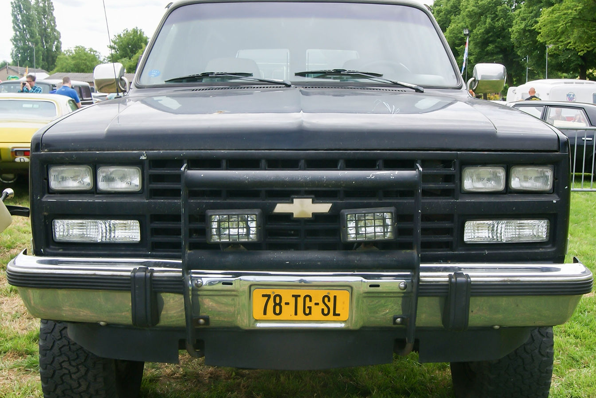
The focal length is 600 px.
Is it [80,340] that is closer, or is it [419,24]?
[80,340]

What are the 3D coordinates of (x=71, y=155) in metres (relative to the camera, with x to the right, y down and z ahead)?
(-0.85, -0.16, 2.23)

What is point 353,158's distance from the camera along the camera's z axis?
7.12ft

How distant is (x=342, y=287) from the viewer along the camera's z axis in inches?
81.5

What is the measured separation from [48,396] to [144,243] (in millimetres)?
961

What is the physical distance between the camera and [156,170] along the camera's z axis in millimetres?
2206

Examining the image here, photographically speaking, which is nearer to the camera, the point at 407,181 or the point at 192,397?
the point at 407,181

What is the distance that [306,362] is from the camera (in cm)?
225

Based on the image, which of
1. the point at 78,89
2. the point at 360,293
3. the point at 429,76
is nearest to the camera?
the point at 360,293

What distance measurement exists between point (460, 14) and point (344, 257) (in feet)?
200

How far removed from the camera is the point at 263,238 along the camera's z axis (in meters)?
2.13

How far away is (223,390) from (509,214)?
177 cm

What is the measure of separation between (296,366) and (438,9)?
7196cm

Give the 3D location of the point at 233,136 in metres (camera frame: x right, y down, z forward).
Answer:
(-0.23, -0.23, 2.19)

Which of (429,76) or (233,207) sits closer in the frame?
(233,207)

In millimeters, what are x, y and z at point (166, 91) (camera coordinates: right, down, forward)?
(-713, -582, 3237)

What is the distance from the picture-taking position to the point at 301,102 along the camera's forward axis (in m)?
2.63

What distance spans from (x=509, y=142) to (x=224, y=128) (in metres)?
1.07

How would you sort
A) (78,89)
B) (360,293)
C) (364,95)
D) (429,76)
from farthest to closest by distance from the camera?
(78,89)
(429,76)
(364,95)
(360,293)

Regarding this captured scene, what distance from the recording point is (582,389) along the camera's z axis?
3.17 meters

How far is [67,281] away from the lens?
2157mm

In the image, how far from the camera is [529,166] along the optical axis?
2283mm

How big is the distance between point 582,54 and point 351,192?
119 ft
